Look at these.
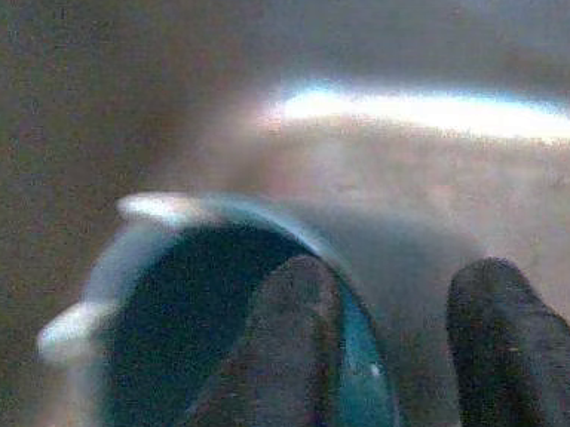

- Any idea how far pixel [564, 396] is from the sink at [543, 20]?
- 8.1 inches.
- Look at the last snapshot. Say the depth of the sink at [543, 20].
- 9.0 inches.
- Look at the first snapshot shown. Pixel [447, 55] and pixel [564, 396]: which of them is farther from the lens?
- Pixel [447, 55].
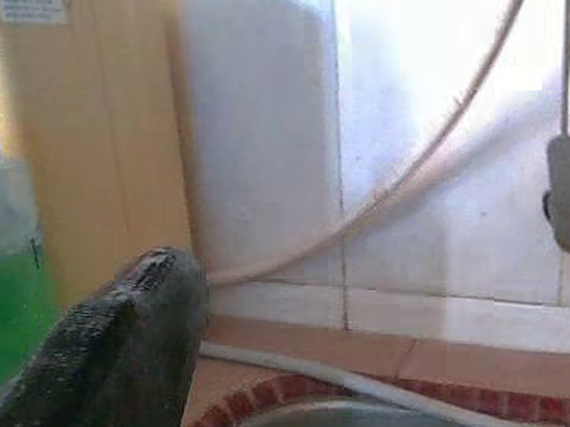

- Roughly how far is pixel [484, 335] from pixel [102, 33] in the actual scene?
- 12.5 inches.
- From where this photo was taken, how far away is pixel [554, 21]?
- 14.0 inches.
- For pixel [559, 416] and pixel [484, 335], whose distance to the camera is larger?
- Pixel [484, 335].
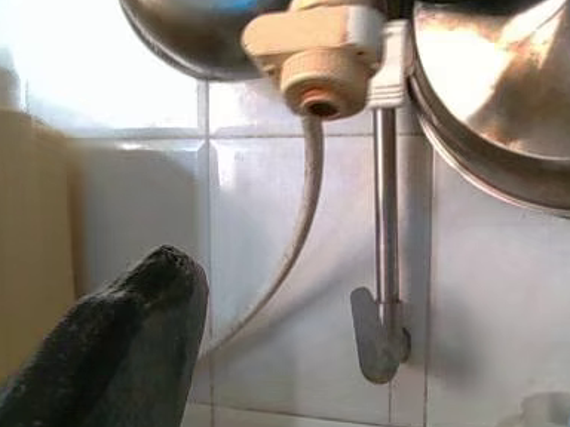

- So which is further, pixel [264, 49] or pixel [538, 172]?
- Pixel [538, 172].
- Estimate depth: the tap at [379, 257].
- 17.1 inches.
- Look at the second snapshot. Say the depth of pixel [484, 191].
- 15.7 inches.
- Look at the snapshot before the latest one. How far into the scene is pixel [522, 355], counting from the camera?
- 15.9 inches.
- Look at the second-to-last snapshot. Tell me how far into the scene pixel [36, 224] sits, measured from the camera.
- 10.6 inches.
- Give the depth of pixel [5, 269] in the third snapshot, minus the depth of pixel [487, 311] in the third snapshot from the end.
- 14.7 inches.
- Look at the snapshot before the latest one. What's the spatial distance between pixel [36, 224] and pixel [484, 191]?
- 10.8 inches.
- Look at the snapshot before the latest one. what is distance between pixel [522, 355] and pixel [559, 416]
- 2.8 inches.
